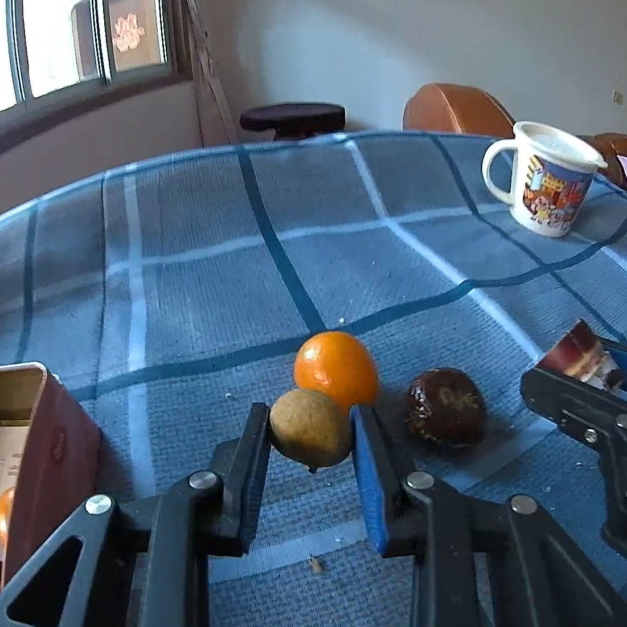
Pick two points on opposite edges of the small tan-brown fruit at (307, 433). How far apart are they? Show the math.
True size ~ 2.4 cm
Opposite edges: (293, 460), (329, 395)
Apparent size = sqrt((329 - 293)**2 + (460 - 395)**2) = 74 px
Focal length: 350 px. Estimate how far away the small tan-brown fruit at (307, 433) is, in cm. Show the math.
Depth = focal length * true size / apparent size = 350 * 2.4 / 74 = 11.4 cm
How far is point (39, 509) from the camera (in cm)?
8.5
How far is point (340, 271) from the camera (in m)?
0.24
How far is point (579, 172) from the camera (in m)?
0.22
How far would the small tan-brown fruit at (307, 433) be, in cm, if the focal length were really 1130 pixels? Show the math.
Depth = focal length * true size / apparent size = 1130 * 2.4 / 74 = 36.6 cm
